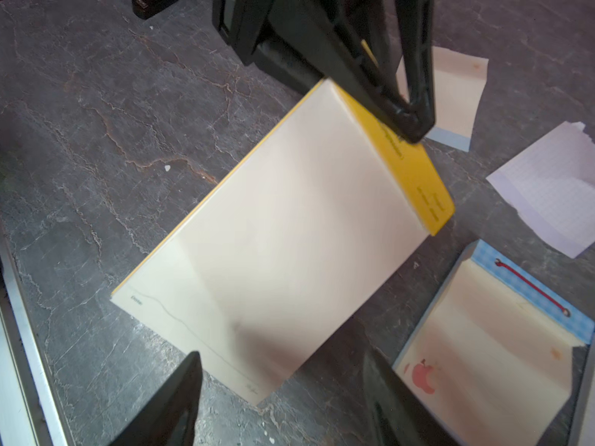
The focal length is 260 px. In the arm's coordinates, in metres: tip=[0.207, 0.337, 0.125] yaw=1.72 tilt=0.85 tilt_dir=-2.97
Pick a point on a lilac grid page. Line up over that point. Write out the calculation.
Lilac grid page: pixel (570, 193)
Spot straight below the gripper: (281, 360)
Offset right in the image ≈ 0.262 m
Offset up in the image ≈ 0.123 m
Image right, in the arm's axes = (cos(yaw), sin(yaw)) = (cos(1.72), sin(1.72)) = (-0.149, 0.989)
Image up, in the arm's axes = (-sin(yaw), cos(yaw)) = (-0.989, -0.149)
Move = offset right × image right + offset up × image up = 0.262 × (-0.149, 0.989) + 0.123 × (-0.989, -0.149) = (-0.161, 0.241) m
Goal = tip + move = (0.207, 0.337) + (-0.161, 0.241) = (0.046, 0.578) m
Length of the move = √((-0.161)² + 0.241²) = 0.290 m
Lined up already (within 0.02 m)? 0.290 ≥ 0.02, so no
